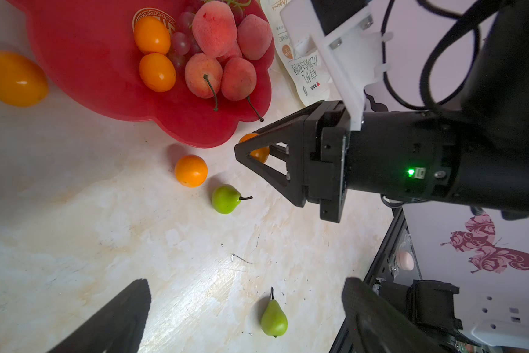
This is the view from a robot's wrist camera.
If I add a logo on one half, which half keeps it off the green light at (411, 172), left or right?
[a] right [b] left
b
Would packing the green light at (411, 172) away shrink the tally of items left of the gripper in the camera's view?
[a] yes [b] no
b
